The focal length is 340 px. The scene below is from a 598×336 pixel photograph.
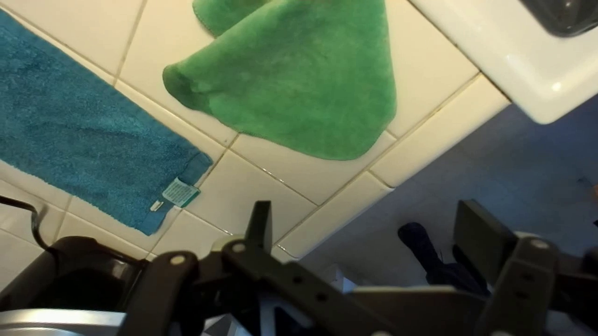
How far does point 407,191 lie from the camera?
145.3 cm

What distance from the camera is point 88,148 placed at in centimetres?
34.1

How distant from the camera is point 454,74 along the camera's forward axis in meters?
0.259

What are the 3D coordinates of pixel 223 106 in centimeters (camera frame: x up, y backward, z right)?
(5.4, -28.7, -6.5)

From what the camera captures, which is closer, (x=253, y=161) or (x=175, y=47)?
(x=175, y=47)

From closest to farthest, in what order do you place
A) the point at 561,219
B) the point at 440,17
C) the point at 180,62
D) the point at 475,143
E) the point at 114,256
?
1. the point at 440,17
2. the point at 180,62
3. the point at 114,256
4. the point at 475,143
5. the point at 561,219

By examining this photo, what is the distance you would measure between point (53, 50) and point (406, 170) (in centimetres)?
32.1

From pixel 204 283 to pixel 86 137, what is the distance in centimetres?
29.3

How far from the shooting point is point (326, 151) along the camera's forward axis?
30.7 centimetres

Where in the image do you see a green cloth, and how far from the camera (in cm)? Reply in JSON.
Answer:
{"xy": [299, 84], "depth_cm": 27.1}

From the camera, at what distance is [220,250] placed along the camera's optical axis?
11.5 cm

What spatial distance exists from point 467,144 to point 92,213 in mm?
1242

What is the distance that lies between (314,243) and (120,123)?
23.5 cm

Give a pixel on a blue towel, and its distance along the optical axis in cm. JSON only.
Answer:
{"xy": [94, 130], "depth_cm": 32.6}

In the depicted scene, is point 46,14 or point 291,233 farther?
point 291,233

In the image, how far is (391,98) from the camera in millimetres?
267

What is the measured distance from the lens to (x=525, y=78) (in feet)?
0.828

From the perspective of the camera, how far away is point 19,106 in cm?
31.4

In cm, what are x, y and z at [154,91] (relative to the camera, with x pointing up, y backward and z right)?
(7.0, -30.1, -12.9)
